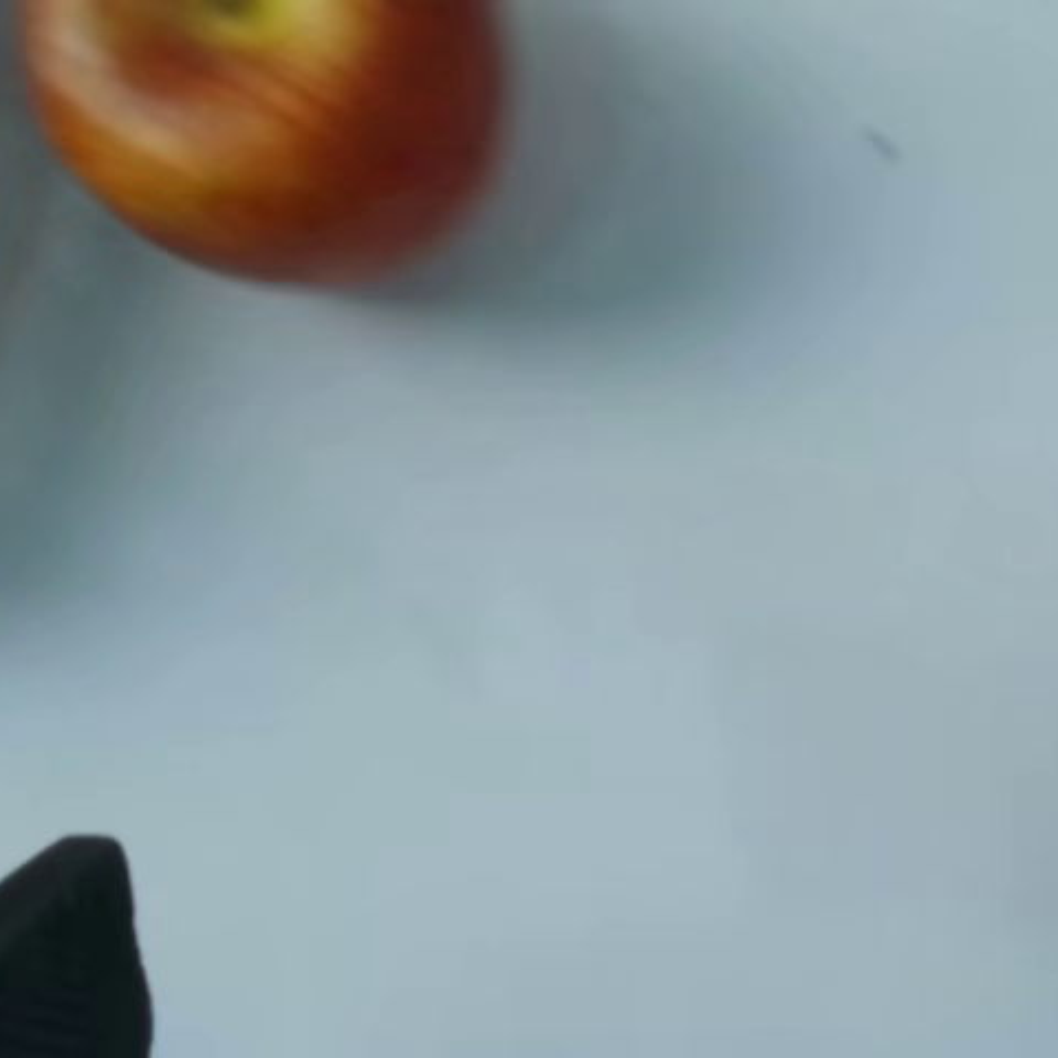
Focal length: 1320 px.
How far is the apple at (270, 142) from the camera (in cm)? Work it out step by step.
Real size ≈ 7.2 cm
Edges: (51, 142), (494, 142)
Size in the image = 494 − 51 = 443 px
Depth = focal length × real size / size in the image = 1320 × 7.2 / 443 = 21.5 cm
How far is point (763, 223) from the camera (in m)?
0.27
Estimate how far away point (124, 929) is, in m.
0.12
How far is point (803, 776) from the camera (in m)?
0.27
